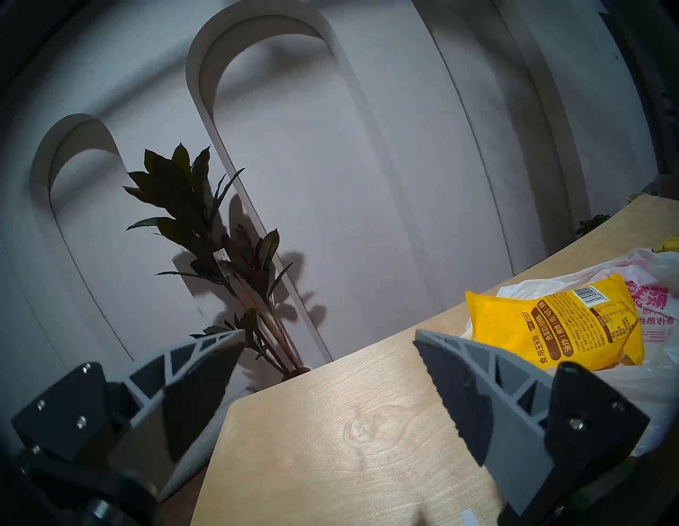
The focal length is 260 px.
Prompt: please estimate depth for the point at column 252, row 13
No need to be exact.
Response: 119 centimetres

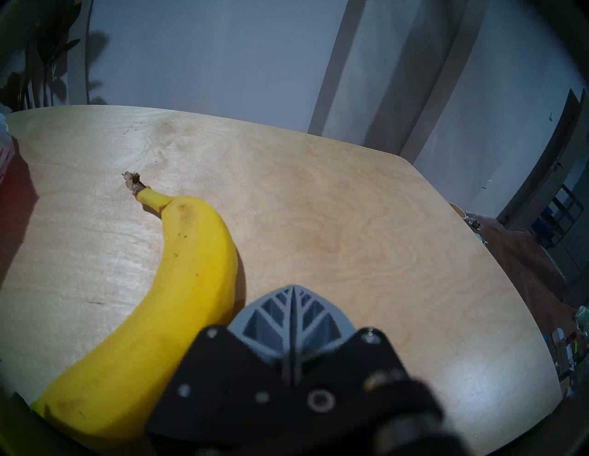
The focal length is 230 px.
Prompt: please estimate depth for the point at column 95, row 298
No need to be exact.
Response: 9 centimetres

